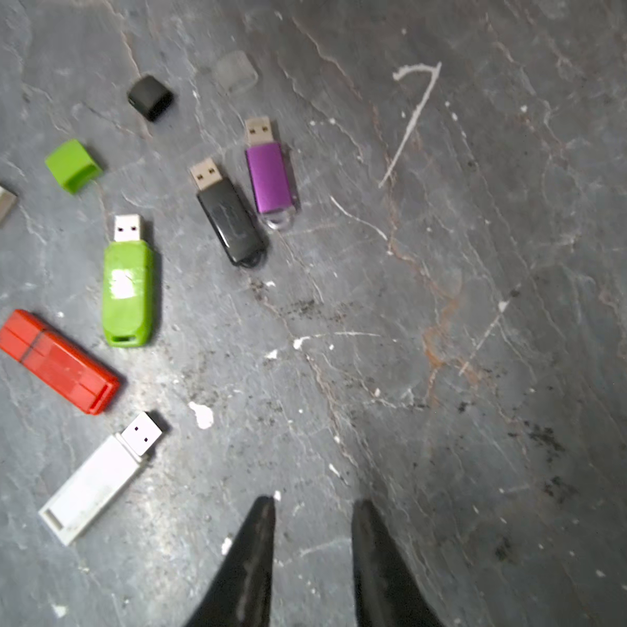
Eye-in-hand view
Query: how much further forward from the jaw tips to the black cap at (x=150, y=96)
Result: 13.3cm
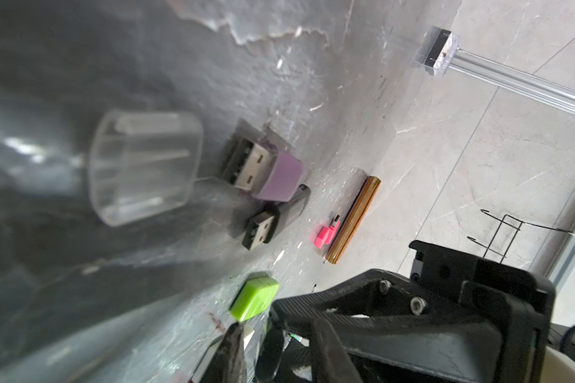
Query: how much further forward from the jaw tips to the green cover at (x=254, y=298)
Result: 4.1cm
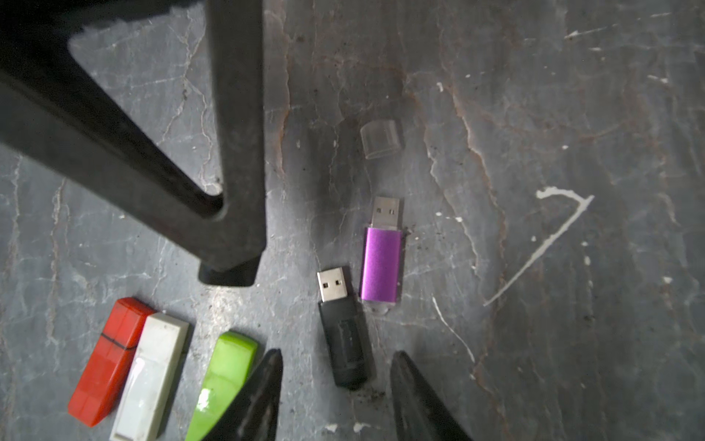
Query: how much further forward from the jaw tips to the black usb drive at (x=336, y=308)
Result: 2.2cm
